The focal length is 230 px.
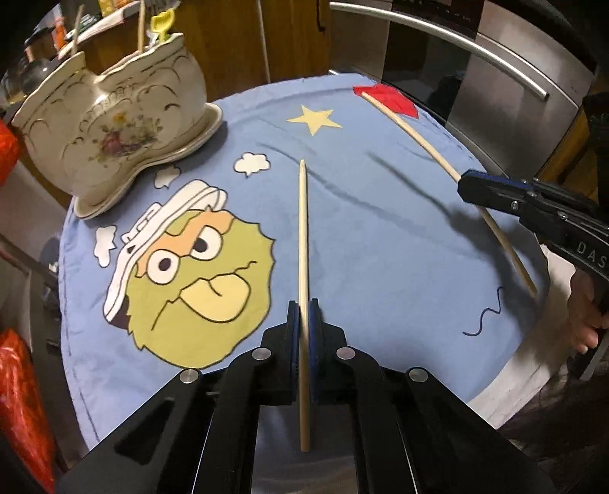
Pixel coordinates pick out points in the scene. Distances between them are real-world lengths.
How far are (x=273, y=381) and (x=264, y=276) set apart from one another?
78 millimetres

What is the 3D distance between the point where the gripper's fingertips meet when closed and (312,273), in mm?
24

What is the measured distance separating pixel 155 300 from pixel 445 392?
168 mm

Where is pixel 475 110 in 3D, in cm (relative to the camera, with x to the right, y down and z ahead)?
(30.5, -25.2, 27.6)

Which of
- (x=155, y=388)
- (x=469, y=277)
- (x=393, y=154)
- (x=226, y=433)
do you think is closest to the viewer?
(x=226, y=433)

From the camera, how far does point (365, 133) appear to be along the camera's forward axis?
0.20 metres

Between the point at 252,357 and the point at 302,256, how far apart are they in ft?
0.25

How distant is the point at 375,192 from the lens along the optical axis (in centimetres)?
16.7

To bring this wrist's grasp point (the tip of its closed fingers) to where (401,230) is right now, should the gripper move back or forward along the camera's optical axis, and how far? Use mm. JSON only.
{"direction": "forward", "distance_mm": 21}

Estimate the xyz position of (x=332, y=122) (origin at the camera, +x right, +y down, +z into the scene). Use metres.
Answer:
(0.027, -0.128, 0.207)

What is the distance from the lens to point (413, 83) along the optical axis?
36.0cm

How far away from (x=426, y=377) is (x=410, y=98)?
545 mm

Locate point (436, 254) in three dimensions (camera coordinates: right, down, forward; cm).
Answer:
(8.9, 0.2, 14.2)

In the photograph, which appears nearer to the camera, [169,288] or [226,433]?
[226,433]

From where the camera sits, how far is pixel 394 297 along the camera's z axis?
13.1 centimetres

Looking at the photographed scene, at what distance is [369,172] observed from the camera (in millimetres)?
176

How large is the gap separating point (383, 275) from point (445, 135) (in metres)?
0.19

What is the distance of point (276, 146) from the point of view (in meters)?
0.19

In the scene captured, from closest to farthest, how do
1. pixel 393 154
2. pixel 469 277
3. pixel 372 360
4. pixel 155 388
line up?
pixel 372 360, pixel 155 388, pixel 469 277, pixel 393 154

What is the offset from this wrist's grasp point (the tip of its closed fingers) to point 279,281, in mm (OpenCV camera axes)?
(-15, -16, 9)

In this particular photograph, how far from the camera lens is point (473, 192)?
0.11 metres

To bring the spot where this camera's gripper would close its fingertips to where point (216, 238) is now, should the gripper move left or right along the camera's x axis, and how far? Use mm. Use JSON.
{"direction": "left", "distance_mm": 61}

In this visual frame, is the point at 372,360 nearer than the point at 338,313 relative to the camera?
Yes

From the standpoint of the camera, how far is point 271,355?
79 mm

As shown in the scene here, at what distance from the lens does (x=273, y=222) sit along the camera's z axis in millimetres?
159

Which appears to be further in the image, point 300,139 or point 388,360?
point 300,139

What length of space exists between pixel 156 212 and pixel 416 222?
0.673ft
